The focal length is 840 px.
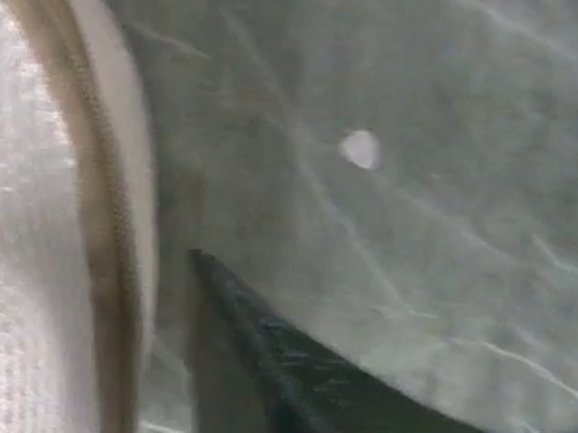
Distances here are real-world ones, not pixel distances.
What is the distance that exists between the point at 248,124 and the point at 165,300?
0.187 ft

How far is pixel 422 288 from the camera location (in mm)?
237

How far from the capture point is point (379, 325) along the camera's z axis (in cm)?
23.9

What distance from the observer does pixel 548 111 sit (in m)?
0.229

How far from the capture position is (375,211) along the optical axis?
0.237 m

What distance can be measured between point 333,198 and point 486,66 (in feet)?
0.170

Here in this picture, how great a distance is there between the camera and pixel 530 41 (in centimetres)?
22.9

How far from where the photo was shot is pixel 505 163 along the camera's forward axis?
0.760 feet

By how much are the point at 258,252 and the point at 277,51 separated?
57mm

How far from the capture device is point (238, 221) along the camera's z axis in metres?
0.243

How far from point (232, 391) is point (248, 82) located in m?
0.153

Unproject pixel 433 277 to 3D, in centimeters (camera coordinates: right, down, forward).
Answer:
(3.7, 1.6, 23.6)

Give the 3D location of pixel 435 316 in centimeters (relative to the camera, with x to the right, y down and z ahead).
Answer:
(3.7, 2.6, 23.7)

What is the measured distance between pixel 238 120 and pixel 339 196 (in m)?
0.035

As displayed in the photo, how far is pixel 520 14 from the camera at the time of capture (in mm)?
229

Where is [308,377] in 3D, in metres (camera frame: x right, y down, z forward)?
(0.002, 0.017, 0.093)

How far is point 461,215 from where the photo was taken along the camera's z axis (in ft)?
0.768

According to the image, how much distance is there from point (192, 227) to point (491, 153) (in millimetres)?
83
